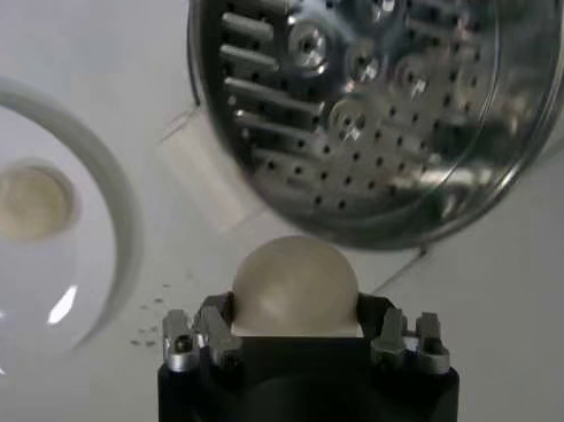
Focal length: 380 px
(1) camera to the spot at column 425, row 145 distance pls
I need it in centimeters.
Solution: Looks like 35.7 cm.
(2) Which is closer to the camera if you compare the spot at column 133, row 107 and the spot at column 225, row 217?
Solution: The spot at column 225, row 217, by the look of it.
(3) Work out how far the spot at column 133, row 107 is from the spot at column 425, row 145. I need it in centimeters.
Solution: 31.5 cm
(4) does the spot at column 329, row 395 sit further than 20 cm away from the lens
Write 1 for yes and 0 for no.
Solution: 0
